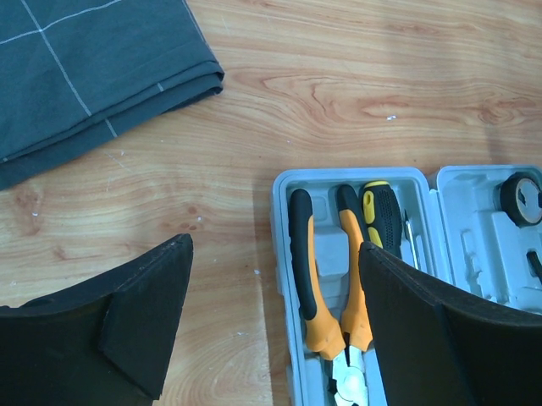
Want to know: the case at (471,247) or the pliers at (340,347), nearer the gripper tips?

pliers

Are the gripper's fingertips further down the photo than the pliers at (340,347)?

no

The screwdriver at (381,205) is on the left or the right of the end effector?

right

